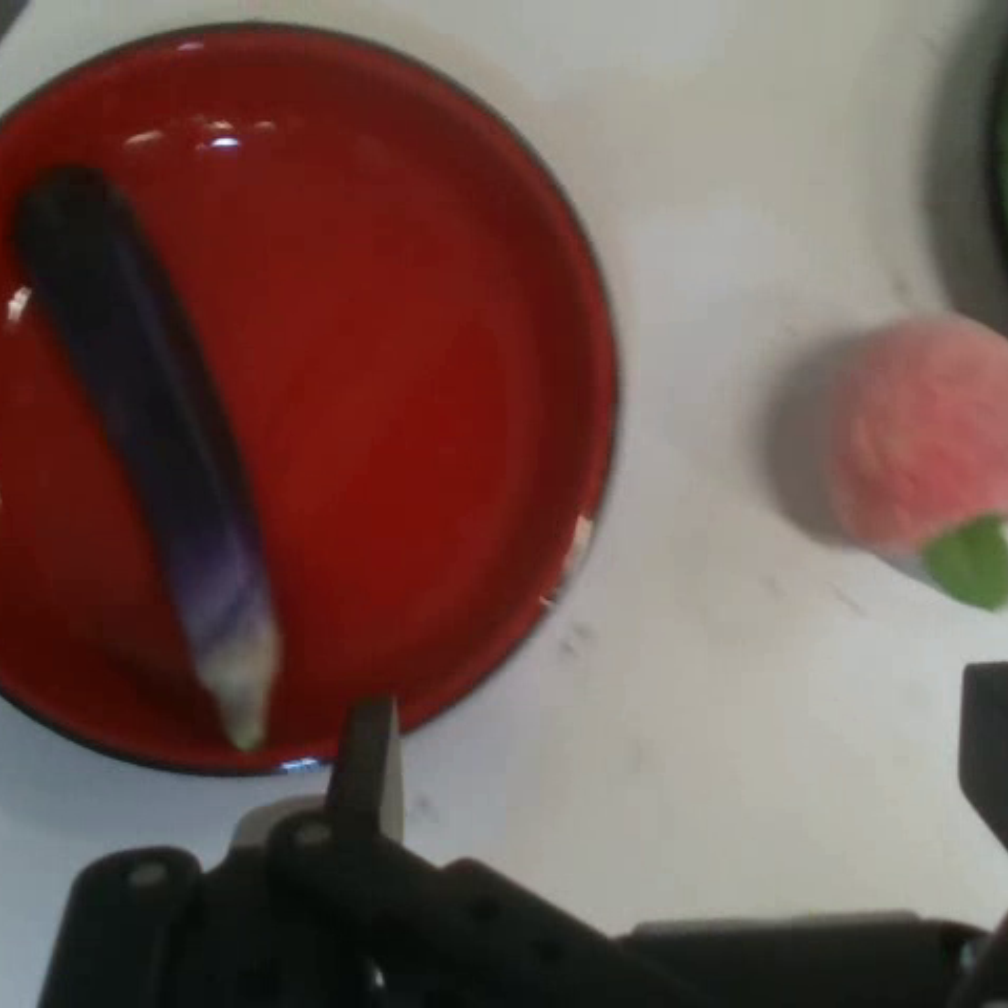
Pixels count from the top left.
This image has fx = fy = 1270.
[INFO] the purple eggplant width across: 3.7 cm
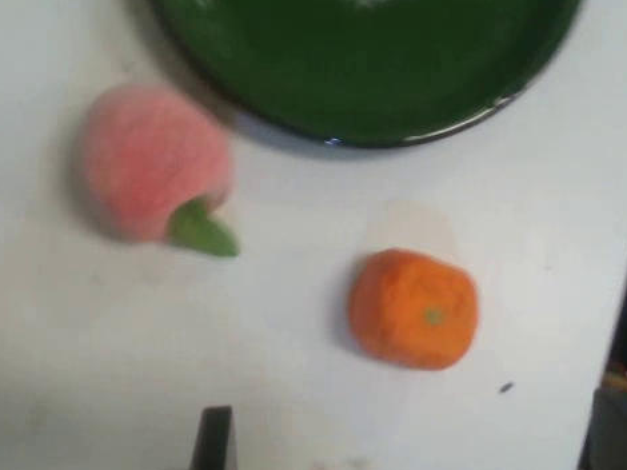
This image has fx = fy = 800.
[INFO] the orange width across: 6.4 cm
